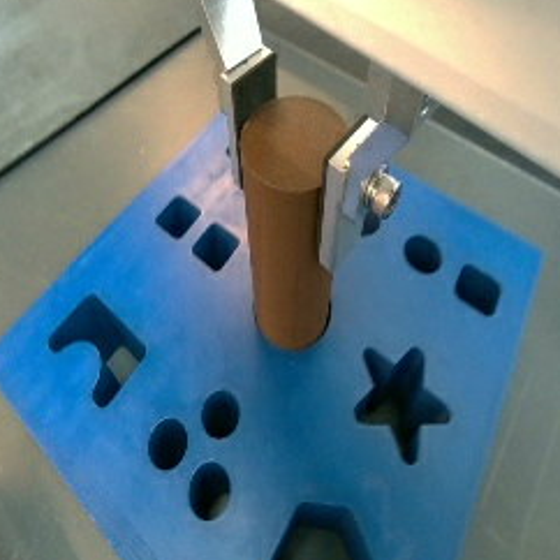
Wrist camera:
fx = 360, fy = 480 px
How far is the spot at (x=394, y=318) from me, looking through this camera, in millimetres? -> 198mm
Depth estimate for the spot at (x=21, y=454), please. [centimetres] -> 21.5cm
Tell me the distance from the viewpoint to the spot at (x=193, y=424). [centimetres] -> 17.3cm
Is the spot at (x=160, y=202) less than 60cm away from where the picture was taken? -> Yes
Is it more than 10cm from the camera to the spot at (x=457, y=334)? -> Yes
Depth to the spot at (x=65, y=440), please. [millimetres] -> 169mm
